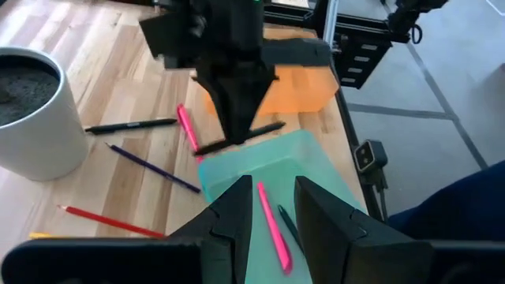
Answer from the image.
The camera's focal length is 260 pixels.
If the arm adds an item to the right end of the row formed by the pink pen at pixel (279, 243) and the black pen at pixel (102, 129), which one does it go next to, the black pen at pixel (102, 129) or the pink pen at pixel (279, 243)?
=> the pink pen
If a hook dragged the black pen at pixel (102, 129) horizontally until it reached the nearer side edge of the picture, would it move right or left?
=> left
